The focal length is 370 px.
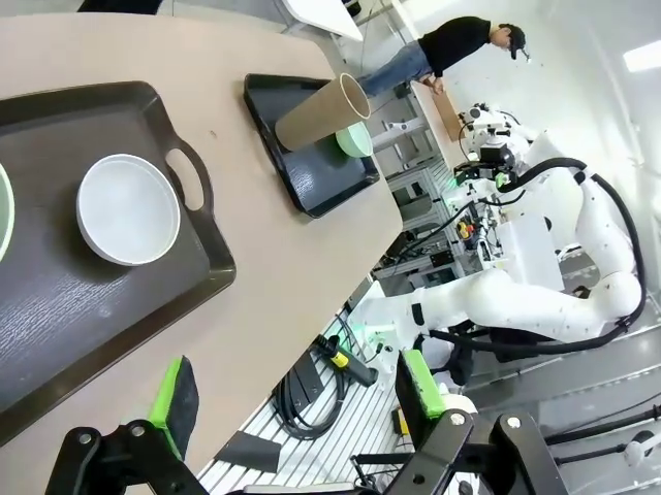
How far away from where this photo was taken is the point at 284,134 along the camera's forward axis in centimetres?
64.4

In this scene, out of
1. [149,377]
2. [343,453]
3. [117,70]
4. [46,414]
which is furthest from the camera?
[343,453]

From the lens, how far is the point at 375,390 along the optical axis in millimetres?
960

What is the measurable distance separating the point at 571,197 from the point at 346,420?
3.933 meters

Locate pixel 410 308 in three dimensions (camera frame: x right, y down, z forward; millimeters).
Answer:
(220, 134, 919)

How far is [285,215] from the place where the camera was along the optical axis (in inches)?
24.50

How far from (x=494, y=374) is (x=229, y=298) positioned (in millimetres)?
3953

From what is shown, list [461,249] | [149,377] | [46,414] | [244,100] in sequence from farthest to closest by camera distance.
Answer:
1. [461,249]
2. [244,100]
3. [149,377]
4. [46,414]

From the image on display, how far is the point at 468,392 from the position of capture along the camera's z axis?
3.647m

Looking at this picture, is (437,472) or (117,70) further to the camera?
(117,70)

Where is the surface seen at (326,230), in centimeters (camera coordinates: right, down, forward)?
(0.8, -4.8, 71.4)

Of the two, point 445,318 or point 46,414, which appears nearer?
point 46,414

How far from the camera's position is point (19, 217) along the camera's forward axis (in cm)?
27.1

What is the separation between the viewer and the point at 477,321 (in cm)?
80.8

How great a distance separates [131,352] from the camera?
344 mm

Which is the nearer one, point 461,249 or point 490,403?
point 461,249

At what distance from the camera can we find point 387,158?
3700 mm

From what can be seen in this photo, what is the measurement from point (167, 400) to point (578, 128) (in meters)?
4.646

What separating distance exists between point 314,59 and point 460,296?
0.721 m

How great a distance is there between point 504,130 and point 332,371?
71.3cm

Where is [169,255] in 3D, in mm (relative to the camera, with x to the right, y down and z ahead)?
(-179, -1, 413)

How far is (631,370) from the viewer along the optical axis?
8.672ft

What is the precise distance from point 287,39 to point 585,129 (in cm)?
403.9
